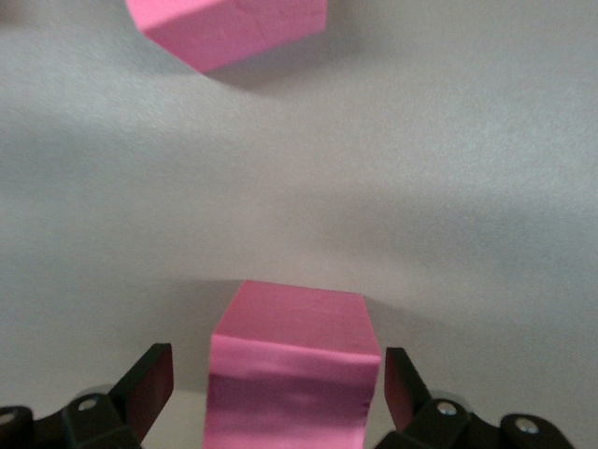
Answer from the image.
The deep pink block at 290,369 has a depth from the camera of 12.2 centimeters.
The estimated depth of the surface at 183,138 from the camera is 16.9 centimeters.
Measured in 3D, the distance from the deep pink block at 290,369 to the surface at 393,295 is 7.8 centimeters.
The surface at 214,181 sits 17.3 centimeters from the camera.
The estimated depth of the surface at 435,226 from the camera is 17.4 centimeters.
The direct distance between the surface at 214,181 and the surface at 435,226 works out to 10.8 centimeters.
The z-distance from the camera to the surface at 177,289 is 18.4 centimeters.
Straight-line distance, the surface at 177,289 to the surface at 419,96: 14.9 centimeters.
